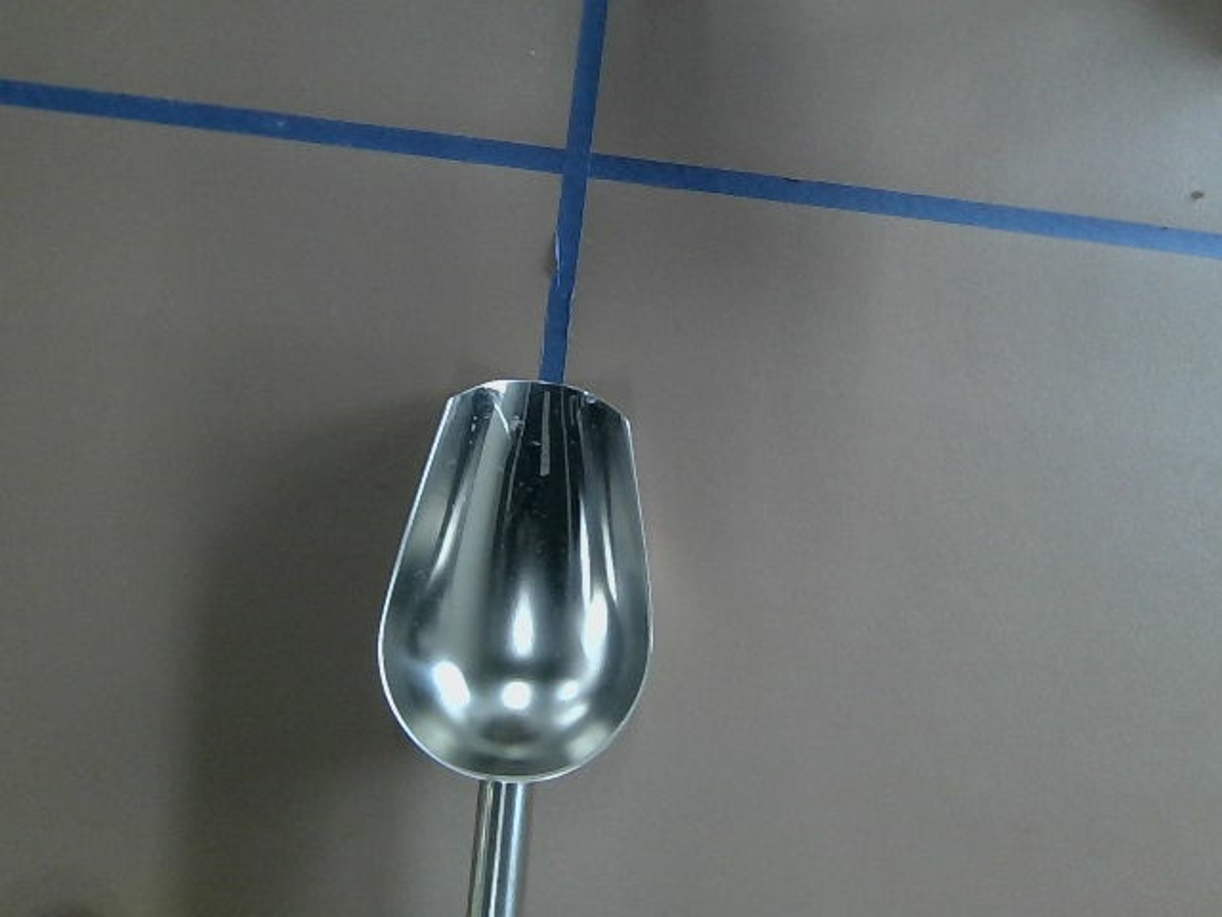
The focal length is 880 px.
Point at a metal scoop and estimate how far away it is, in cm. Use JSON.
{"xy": [516, 640], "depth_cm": 32.4}
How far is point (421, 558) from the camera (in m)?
0.327
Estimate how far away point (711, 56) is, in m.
0.358
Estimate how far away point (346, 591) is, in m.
0.353
